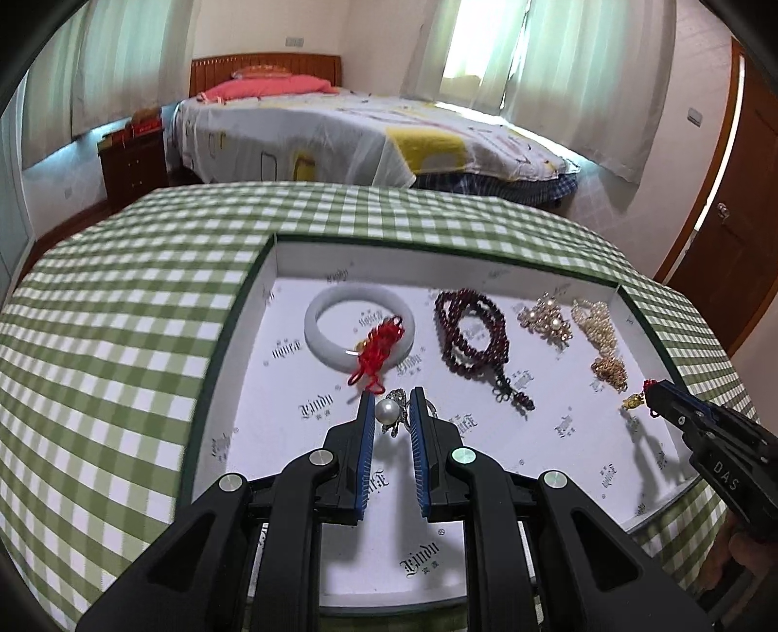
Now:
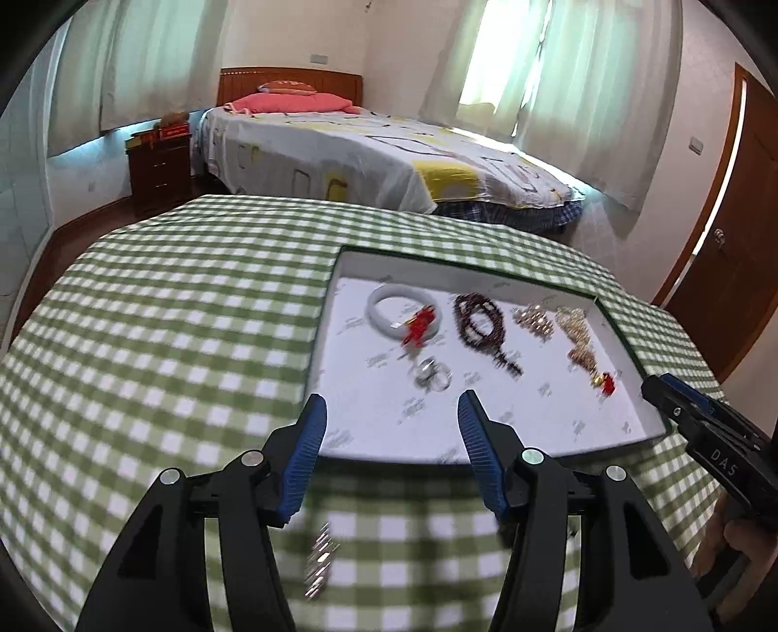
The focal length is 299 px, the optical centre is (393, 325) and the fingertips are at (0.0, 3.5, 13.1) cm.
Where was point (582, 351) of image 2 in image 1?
[609, 360]
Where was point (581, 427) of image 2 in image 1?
[611, 475]
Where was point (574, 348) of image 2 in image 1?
[599, 357]
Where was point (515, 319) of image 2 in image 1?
[520, 321]
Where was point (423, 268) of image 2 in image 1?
[391, 256]
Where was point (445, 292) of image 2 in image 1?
[423, 289]
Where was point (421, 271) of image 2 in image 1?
[389, 261]
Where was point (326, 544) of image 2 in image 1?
out of view
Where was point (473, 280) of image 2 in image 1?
[462, 269]
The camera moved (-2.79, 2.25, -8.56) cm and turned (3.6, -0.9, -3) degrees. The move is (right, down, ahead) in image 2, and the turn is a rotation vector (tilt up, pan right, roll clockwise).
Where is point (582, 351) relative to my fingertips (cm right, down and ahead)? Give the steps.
In image 1: (609, 360)
Lens distortion: too large to triangulate
Depth: about 27.6 cm
Right of the camera: about 20.5 cm
Down from the camera: about 2.8 cm
Offset = (right, down, depth) - fingertips = (20.5, 2.8, 27.6) - (0.0, 3.5, 13.1) = (20.5, -0.7, 14.5) cm
Between the fingers? no
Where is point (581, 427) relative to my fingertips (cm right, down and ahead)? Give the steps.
In image 1: (611, 475)
Lens distortion: too large to triangulate
Depth: about 21.4 cm
Right of the camera: about 16.5 cm
Down from the camera: about 8.9 cm
Offset = (right, down, depth) - fingertips = (16.5, 8.9, 21.4) - (0.0, 3.5, 13.1) = (16.5, 5.4, 8.3) cm
Between the fingers? no
